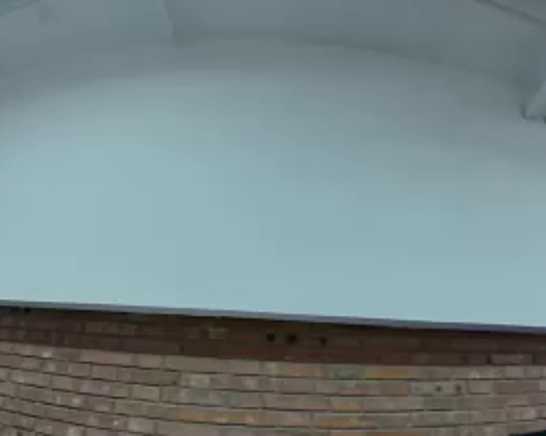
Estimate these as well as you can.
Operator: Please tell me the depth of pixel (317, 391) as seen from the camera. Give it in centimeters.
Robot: roughly 92.7 cm
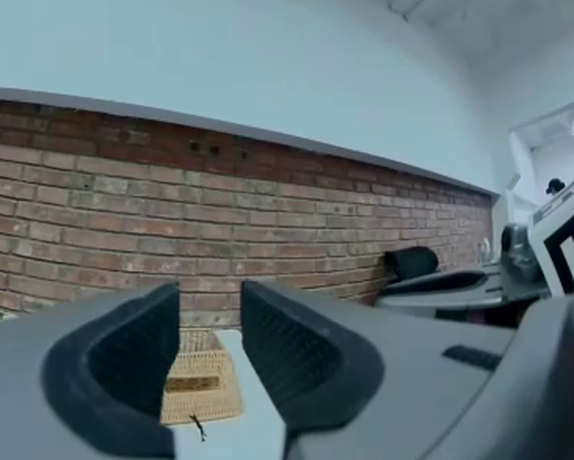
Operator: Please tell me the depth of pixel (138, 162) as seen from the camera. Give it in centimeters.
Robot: roughly 61.7 cm
